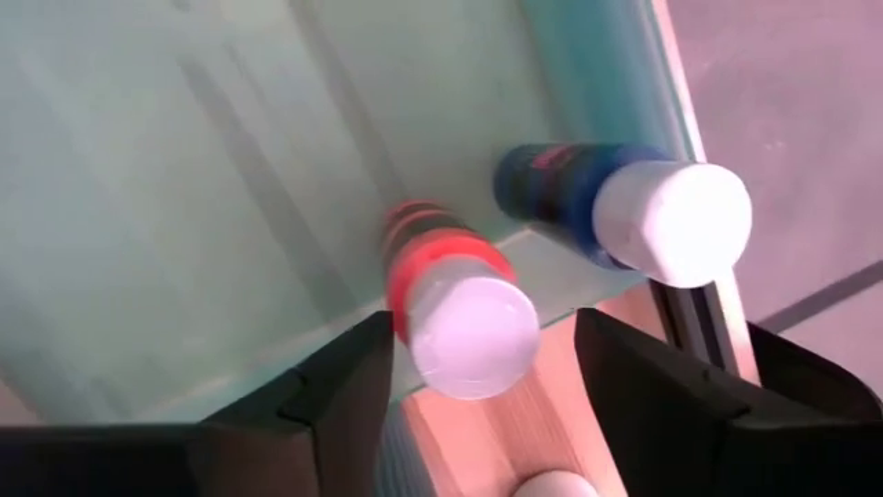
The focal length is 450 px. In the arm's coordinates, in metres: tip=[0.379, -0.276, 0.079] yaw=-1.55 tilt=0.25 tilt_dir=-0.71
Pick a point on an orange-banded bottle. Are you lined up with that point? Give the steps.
Orange-banded bottle: pixel (455, 297)
Where the gripper would land: (492, 326)
Gap right in the picture ≈ -0.011 m
Gap up in the picture ≈ 0.011 m
Picture right, in the arm's axes = (cos(yaw), sin(yaw)) = (cos(-1.55), sin(-1.55)) = (0.021, -1.000)
Picture up, in the arm's axes = (-sin(yaw), cos(yaw)) = (1.000, 0.021)
Move = gap right × picture right + gap up × picture up = -0.011 × (0.021, -1.000) + 0.011 × (1.000, 0.021) = (0.011, 0.011) m
Goal = tip + move = (0.379, -0.276) + (0.011, 0.011) = (0.390, -0.265) m
Distance to move = √(0.011² + 0.011²) = 0.016 m
Lined up (within 0.02 m)? 0.016 < 0.02, so yes
